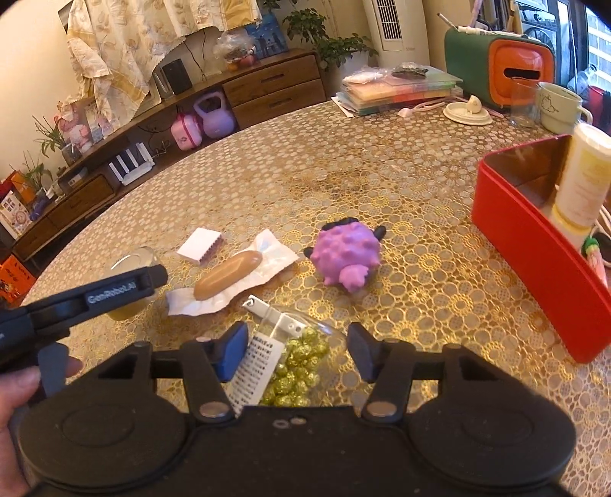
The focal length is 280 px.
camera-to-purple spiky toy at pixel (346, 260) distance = 191 mm.
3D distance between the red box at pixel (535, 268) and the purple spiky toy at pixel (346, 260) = 145 mm.
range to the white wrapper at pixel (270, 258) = 250 mm.
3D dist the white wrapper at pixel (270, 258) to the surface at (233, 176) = 203 mm.
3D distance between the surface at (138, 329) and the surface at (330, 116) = 446 mm.
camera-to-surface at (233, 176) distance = 396 mm.
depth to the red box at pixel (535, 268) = 155 mm.
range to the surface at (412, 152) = 323 mm.
